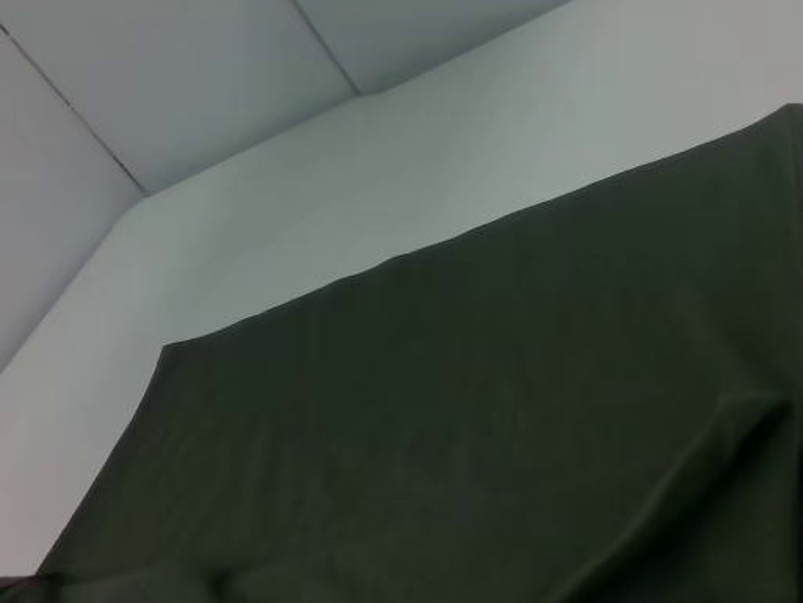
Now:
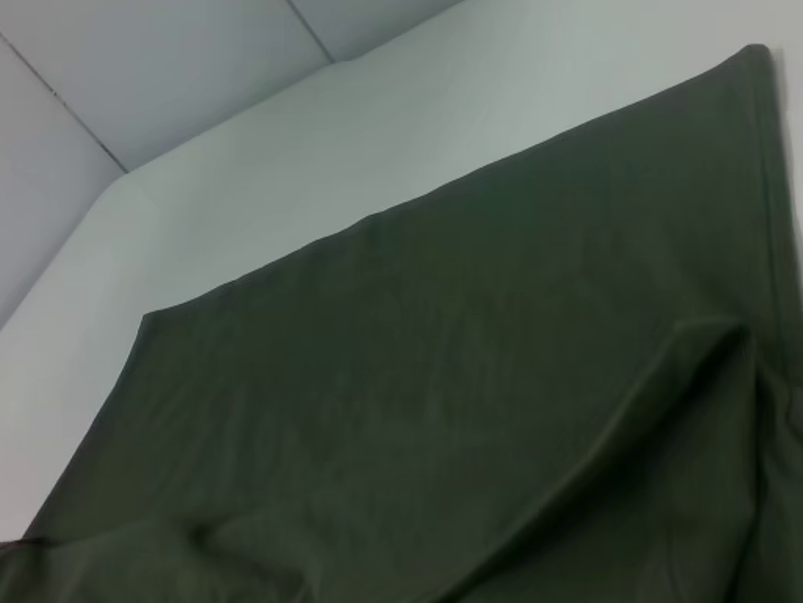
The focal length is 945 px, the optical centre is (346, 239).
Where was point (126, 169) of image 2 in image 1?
[146, 193]
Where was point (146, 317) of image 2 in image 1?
[165, 348]
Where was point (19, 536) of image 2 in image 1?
[33, 571]
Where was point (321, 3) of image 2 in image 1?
[349, 37]
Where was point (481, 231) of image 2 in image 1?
[511, 280]
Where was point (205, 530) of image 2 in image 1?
[225, 578]
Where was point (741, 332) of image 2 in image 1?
[785, 408]
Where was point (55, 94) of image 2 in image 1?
[79, 117]
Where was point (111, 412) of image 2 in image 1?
[129, 446]
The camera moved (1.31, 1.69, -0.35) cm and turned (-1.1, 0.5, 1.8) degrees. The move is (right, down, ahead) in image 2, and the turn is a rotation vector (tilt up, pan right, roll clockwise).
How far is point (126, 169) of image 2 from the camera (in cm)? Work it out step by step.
Match in image 1: (146, 193)
Lens distortion: small
Without the rotation = (146, 193) rotated by (1.1, -0.5, -1.8) degrees = (136, 181)
Disparity in y = 181 - 169 = 12 px
Pixels from centre = 181 - 239 = -58 px
Depth = (focal length · move down - pixels from centre · move ahead) / disparity = (945 · 1.69 - (-58) · (-0.35)) / 12 = (1597.05 - 20.3) / 12 = 1576.75 / 12 = 131.4 cm
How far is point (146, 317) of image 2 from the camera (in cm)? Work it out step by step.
Match in image 1: (165, 348)
Lens distortion: small
Without the rotation = (165, 348) rotated by (1.1, -0.5, -1.8) degrees = (160, 336)
Disparity in y = 336 - 317 = 19 px
Pixels from centre = 336 - 239 = 97 px
Depth = (focal length · move down - pixels from centre · move ahead) / disparity = (945 · 1.69 - 97 · (-0.35)) / 19 = (1597.05 - (-33.95)) / 19 = 1631 / 19 = 85.8 cm
